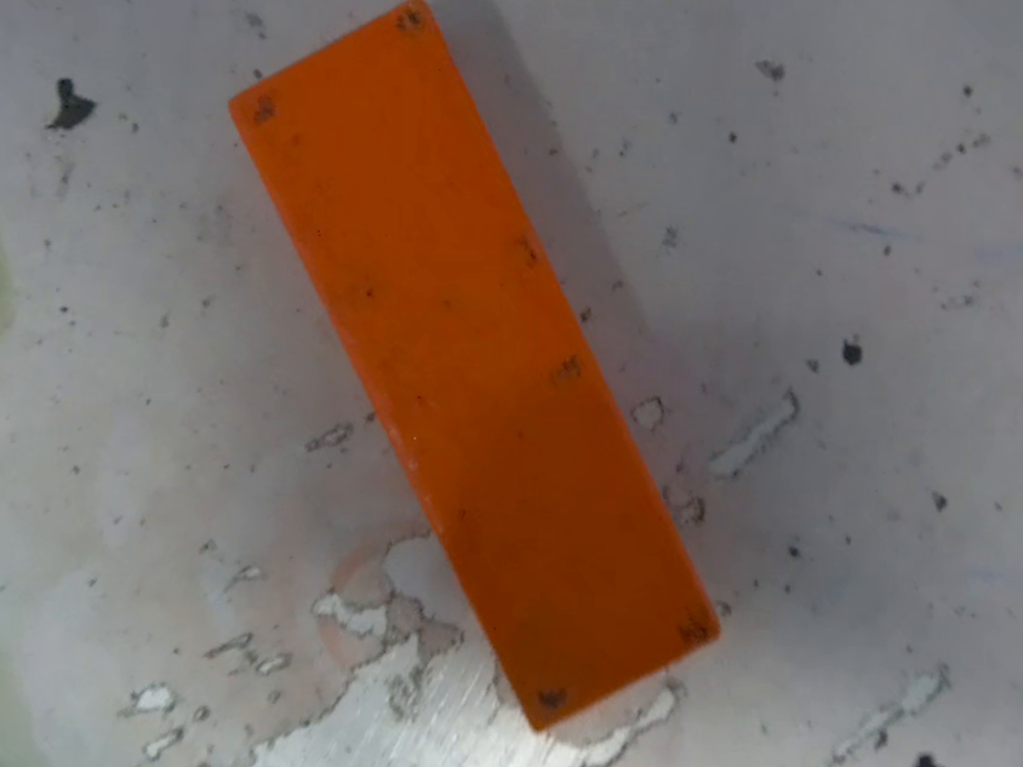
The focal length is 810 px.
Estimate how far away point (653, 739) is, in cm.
12.3
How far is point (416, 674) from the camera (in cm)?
12.1
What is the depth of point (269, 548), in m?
0.120
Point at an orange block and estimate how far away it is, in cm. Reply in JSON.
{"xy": [369, 142], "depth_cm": 10.5}
